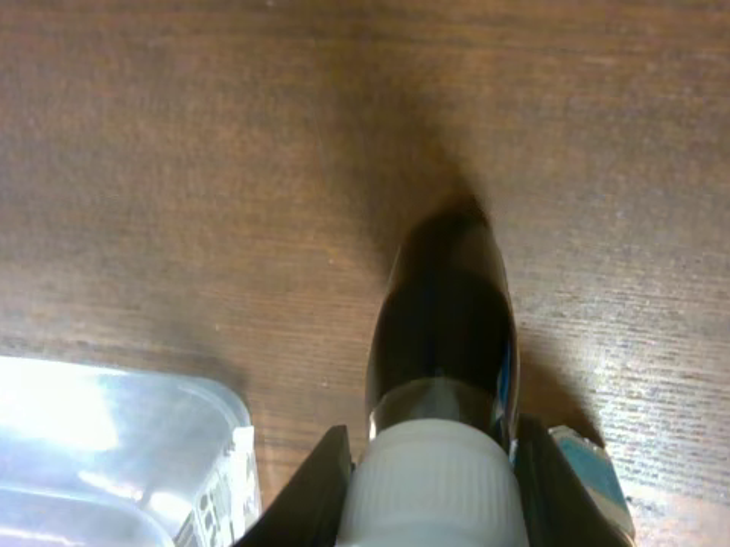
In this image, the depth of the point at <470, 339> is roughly 99 millimeters.
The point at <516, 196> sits 156 millimeters from the camera.
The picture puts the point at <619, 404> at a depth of 178 millimeters.
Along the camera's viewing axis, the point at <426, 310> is 108 millimeters out.
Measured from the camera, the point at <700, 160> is 141 millimeters away.
